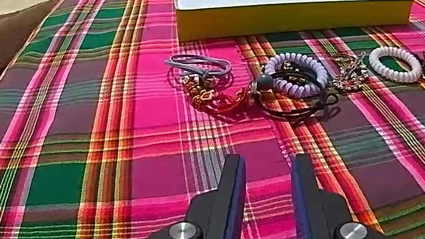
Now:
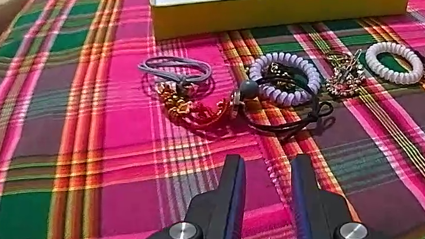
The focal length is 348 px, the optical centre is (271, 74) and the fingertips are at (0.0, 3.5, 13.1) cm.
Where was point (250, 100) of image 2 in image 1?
[265, 92]
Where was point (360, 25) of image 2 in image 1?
[366, 32]
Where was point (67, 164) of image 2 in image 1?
[99, 140]
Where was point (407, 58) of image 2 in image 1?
[407, 60]
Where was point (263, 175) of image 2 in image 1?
[275, 152]
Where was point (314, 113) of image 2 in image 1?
[322, 102]
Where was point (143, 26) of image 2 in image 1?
[167, 29]
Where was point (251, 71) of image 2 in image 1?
[266, 68]
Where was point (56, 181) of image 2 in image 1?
[89, 155]
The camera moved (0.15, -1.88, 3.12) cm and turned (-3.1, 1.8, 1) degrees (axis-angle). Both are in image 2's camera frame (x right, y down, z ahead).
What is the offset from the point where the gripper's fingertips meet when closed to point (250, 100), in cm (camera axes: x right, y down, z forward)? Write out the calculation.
Same point in image 1: (265, 92)
Lens distortion: small
With the camera's turn undone = (265, 92) rotated by (3.1, -1.8, -1) degrees = (254, 73)
Parallax in y = 73 - 100 = -27 px
Pixels from centre = 73 - 74 = -1 px
Depth = (focal length × move down - pixels from centre × move ahead) / parallax = (348 × (-1.88) - (-1) × 3.12) / (-27) = (-654.24 - (-3.12)) / (-27) = -651.12 / (-27) = 24.1 cm
Right of the camera = (x - centre x) × depth / focal length = (250 - 271) × 24.1 / 348 = -1.5 cm
Down from the camera = (y - centre y) × depth / focal length = (100 - 74) × 24.1 / 348 = 1.8 cm
Offset = (right, down, depth) - fingertips = (-1.5, 1.8, 24.1) - (0.0, 3.5, 13.1) = (-1.5, -1.7, 11.0) cm
Is that point where the fingertips would close? no
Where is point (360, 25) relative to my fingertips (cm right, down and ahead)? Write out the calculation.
Same point in image 1: (366, 32)
Lens distortion: small
With the camera's turn undone = (366, 32) rotated by (3.1, -1.8, -1) degrees = (354, 12)
Parallax in y = 12 - 25 = -13 px
Pixels from centre = 12 - 74 = -62 px
Depth = (focal length × move down - pixels from centre × move ahead) / parallax = (348 × (-1.88) - (-62) × 3.12) / (-13) = (-654.24 - (-193.44)) / (-13) = -460.8 / (-13) = 35.4 cm
Right of the camera ≈ 9.4 cm
Down from the camera ≈ -5.2 cm
Offset = (right, down, depth) - fingertips = (9.4, -5.2, 35.4) - (0.0, 3.5, 13.1) = (9.4, -8.7, 22.3) cm
Is that point where the fingertips would close? no
